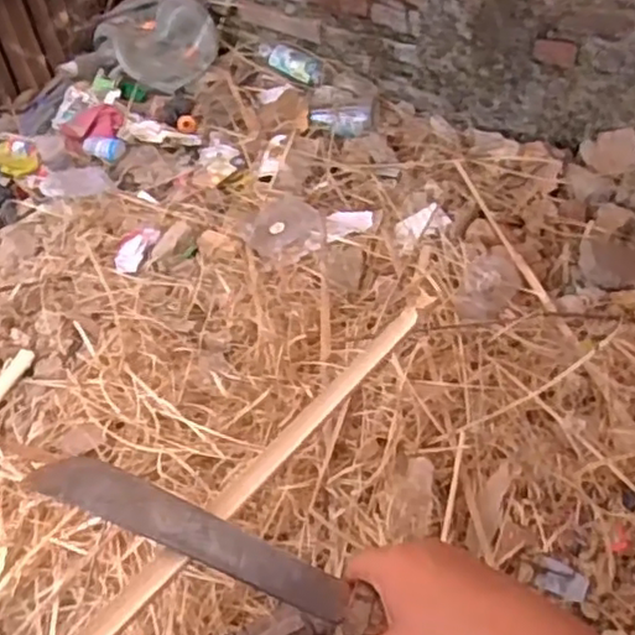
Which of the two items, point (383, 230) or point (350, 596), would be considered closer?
point (350, 596)

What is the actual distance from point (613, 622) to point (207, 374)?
550 millimetres

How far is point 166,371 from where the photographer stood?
1.000 meters

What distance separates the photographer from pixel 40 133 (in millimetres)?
1417

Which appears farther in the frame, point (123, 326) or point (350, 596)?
point (123, 326)

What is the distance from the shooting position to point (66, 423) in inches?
38.09

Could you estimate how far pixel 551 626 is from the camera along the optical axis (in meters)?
0.370

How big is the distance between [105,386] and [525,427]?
531 mm

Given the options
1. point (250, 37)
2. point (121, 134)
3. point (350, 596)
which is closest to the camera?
point (350, 596)

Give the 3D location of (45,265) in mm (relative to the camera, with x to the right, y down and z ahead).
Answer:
(-439, -84, 1196)

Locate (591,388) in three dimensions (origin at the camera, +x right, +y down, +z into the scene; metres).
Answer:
(0.342, 0.088, 0.953)

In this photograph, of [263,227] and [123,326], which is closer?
[123,326]

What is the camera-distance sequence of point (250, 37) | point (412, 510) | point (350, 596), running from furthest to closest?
point (250, 37), point (412, 510), point (350, 596)

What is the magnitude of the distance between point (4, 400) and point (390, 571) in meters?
0.745

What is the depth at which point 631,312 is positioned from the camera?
1.026m

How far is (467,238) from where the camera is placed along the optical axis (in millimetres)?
1147

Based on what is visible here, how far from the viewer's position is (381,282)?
3.617 feet

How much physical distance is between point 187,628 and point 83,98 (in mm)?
1085

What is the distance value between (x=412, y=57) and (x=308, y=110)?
212 mm

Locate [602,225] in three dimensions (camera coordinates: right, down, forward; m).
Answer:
(0.429, -0.138, 1.149)

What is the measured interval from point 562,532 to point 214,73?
107.8cm

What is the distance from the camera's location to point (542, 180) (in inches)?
48.88

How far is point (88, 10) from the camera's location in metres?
1.565
